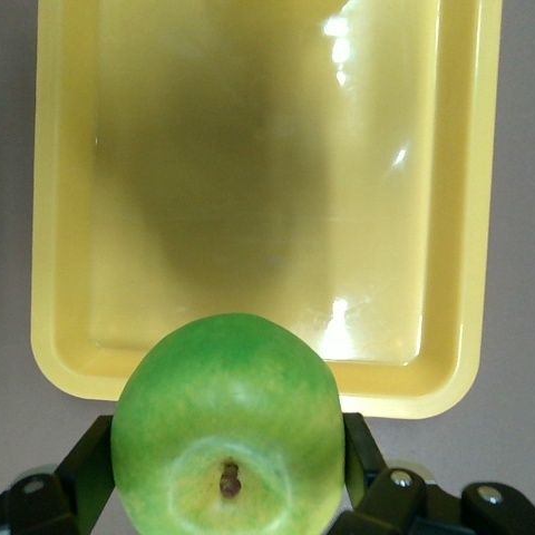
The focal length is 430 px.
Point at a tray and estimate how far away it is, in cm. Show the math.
Location: (256, 167)
Edge pixels: (33, 199), (488, 210)
Apparent size = √((488 − 33)² + (210 − 199)²) = 455 px
True size ≈ 25.9 cm
Distance = focal length × true size / apparent size = 430 × 25.9 / 455 = 24.5 cm
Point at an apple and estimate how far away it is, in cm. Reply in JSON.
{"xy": [229, 440], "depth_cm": 12.4}
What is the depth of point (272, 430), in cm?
12.4
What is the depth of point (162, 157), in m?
0.273
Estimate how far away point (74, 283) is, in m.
0.266
